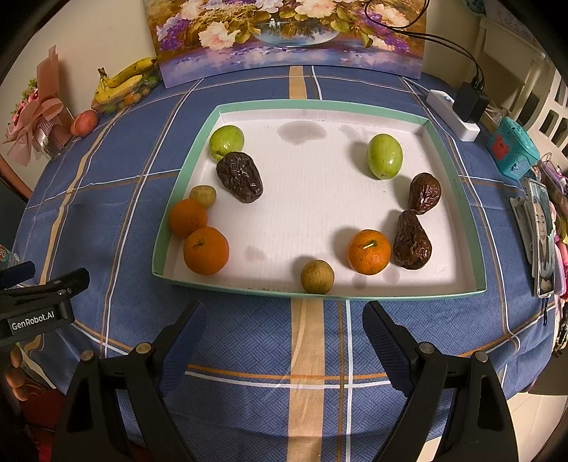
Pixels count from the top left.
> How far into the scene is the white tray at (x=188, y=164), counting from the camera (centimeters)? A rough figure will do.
21 cm
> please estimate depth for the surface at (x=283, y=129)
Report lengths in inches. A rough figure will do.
10 in
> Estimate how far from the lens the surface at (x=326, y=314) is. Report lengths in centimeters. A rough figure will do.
16 cm
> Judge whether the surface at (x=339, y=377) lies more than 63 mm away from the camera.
Yes
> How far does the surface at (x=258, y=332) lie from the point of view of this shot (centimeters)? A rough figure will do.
16 cm
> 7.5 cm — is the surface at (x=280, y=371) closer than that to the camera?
No
